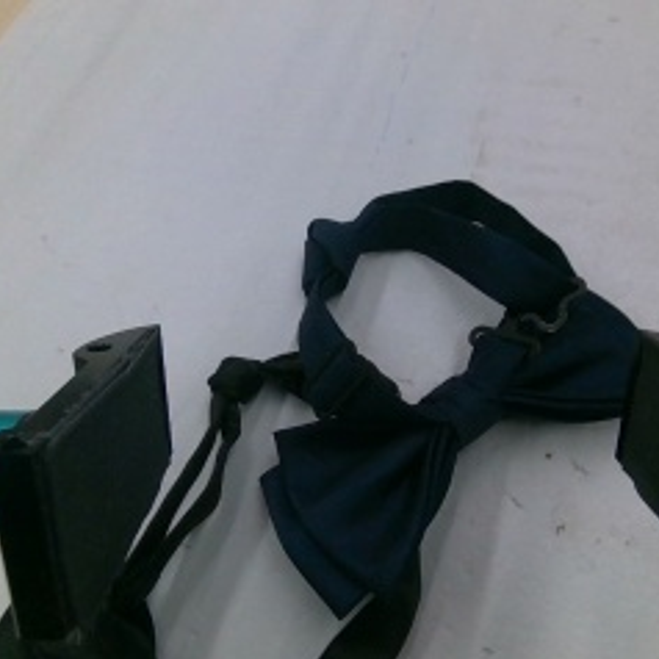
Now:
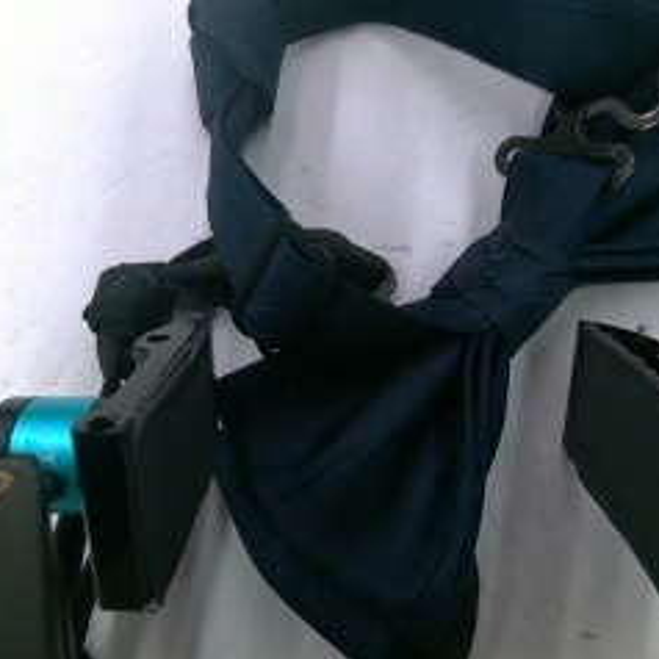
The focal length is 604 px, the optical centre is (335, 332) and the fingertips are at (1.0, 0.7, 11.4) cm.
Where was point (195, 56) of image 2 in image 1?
[306, 250]
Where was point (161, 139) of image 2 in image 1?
[273, 292]
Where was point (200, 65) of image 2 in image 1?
[309, 255]
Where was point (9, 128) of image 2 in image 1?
[182, 268]
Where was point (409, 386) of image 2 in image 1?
[392, 445]
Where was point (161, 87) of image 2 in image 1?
[280, 262]
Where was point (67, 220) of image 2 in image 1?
[203, 327]
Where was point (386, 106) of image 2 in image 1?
[413, 299]
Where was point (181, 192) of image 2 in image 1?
[279, 324]
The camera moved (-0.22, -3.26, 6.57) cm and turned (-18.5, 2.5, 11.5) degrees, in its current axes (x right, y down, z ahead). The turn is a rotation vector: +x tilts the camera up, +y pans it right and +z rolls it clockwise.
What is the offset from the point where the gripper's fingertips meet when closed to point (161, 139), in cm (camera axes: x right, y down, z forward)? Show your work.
In image 1: (273, 292)
Lens distortion: small
With the camera's turn undone = (273, 292) rotated by (18.5, -2.5, -11.5) degrees = (213, 103)
Parallax in x = 213 - 161 = 52 px
Pixels from centre = 213 - 335 = -122 px
Depth = (focal length * move right - pixels from centre * move ahead) / parallax = (604 * (-0.22) - (-122) * 6.57) / 52 = (-132.88 - (-801.54)) / 52 = 668.66 / 52 = 12.9 cm
Right of the camera = (x - centre x) * depth / focal length = (161 - 335) * 12.9 / 604 = -3.7 cm
Down from the camera = (y - centre y) * depth / focal length = (139 - 332) * 12.9 / 604 = -4.1 cm
From the fingertips = (right, down, depth) - fingertips = (-3.7, -4.1, 12.9) - (1.0, 0.7, 11.4) = (-4.7, -4.8, 1.5) cm
Would the fingertips close on that exact spot? no
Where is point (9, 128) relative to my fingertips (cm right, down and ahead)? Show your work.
In image 1: (182, 268)
Lens distortion: small
With the camera's turn undone = (182, 268) rotated by (18.5, -2.5, -11.5) degrees = (108, 95)
Parallax in x = 108 - 9 = 99 px
Pixels from centre = 108 - 335 = -227 px
Depth = (focal length * move right - pixels from centre * move ahead) / parallax = (604 * (-0.22) - (-227) * 6.57) / 99 = (-132.88 - (-1491.39)) / 99 = 1358.51 / 99 = 13.7 cm
Right of the camera = (x - centre x) * depth / focal length = (9 - 335) * 13.7 / 604 = -7.4 cm
Down from the camera = (y - centre y) * depth / focal length = (128 - 332) * 13.7 / 604 = -4.6 cm
From the fingertips = (right, down, depth) - fingertips = (-7.4, -4.6, 13.7) - (1.0, 0.7, 11.4) = (-8.4, -5.3, 2.3) cm
Would the fingertips close on that exact spot? no
